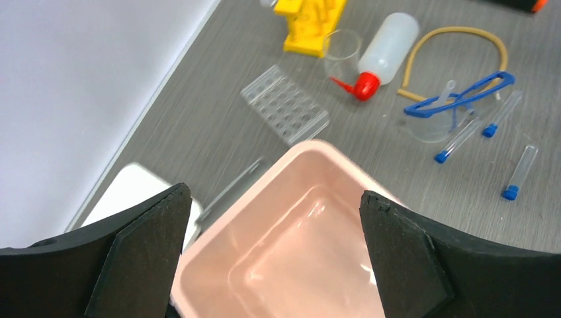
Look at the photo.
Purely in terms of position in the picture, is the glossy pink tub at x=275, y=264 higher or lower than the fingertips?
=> lower
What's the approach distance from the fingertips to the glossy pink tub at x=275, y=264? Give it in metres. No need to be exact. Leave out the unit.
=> 0.06
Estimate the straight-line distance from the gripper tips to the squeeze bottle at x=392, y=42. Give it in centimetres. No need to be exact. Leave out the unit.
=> 38
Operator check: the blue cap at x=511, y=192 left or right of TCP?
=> right
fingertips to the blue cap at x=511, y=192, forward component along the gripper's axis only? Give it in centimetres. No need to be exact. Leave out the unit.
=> 12
